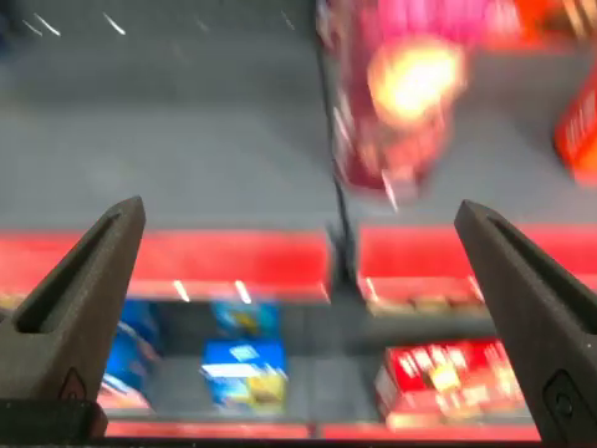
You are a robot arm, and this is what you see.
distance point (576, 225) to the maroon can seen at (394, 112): 14 cm.
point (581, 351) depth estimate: 8 cm.
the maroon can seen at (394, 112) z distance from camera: 23 cm.
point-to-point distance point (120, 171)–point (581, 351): 29 cm.
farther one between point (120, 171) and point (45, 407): Point (120, 171).
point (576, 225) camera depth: 27 cm.
